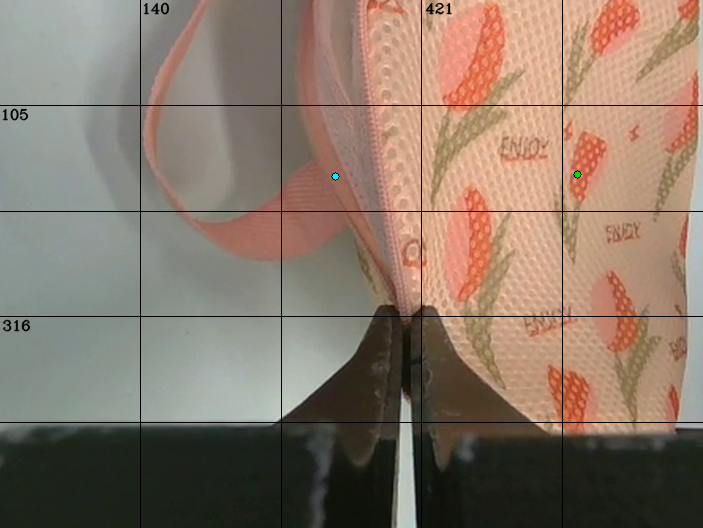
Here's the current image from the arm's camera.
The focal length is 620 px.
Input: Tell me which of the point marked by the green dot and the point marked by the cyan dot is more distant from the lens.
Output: The point marked by the green dot.
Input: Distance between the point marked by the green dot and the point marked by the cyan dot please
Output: 83 millimetres.
